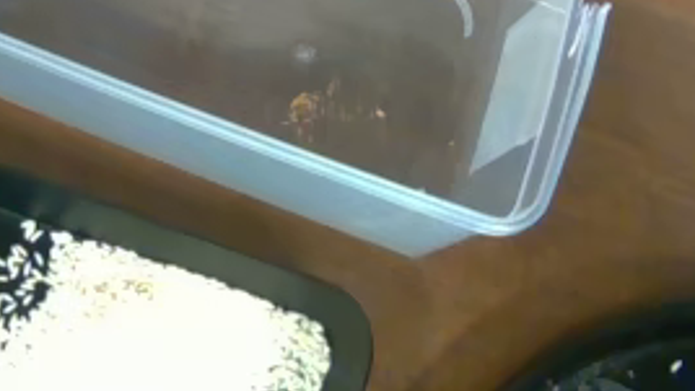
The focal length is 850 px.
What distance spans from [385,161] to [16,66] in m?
0.187

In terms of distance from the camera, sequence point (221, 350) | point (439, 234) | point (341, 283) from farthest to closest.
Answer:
point (341, 283), point (221, 350), point (439, 234)

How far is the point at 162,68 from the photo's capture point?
0.410 m

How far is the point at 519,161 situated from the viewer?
0.352 meters

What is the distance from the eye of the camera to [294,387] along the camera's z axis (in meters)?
0.378

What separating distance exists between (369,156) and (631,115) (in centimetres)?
14.1

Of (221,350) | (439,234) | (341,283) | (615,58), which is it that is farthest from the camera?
(615,58)

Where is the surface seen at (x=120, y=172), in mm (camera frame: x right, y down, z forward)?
(-108, -11, 390)

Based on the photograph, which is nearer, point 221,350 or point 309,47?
point 221,350

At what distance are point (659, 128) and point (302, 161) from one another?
9.23 inches

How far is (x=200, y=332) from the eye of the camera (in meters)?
0.373

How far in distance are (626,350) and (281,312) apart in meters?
0.156

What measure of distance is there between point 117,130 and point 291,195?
82mm

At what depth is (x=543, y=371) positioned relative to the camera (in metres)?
0.404

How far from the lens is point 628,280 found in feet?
1.436

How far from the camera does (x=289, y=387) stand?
37.7cm

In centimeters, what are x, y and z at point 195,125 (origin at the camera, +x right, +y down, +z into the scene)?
(-5.6, -2.6, 30.7)

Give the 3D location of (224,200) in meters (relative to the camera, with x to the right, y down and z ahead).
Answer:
(-0.059, 0.002, 0.399)

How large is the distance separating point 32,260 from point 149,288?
0.178 ft

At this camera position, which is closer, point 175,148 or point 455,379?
point 175,148

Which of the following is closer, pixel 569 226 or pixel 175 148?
pixel 175 148

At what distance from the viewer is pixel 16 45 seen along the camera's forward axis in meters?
0.296

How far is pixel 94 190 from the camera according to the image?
1.261ft
